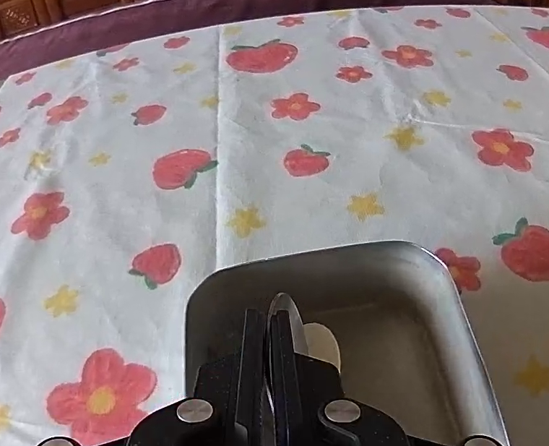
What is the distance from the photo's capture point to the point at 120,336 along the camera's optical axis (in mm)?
250

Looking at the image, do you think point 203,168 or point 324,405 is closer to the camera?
point 324,405

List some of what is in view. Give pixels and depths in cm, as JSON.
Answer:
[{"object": "tray", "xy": [472, 350], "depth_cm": 16.7}]

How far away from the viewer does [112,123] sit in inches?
16.20

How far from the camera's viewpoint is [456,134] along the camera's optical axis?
1.124ft

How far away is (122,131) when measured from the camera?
39.8 centimetres

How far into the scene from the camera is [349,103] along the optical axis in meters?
0.386

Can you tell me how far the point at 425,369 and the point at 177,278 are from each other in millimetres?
158

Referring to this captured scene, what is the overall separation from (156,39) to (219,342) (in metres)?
0.471

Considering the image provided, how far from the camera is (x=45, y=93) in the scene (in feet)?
1.611

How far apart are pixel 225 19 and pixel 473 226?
0.741 m

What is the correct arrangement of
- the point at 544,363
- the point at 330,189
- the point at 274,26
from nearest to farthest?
1. the point at 544,363
2. the point at 330,189
3. the point at 274,26

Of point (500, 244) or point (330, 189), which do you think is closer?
point (500, 244)

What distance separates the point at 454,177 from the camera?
308 millimetres

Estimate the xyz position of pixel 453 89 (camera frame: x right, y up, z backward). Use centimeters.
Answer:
(17.2, 12.7, -39.0)

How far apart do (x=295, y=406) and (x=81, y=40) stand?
1032 millimetres

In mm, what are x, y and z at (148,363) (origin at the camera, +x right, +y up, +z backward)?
(-71, -80, -236)

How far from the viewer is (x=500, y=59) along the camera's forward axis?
0.427m
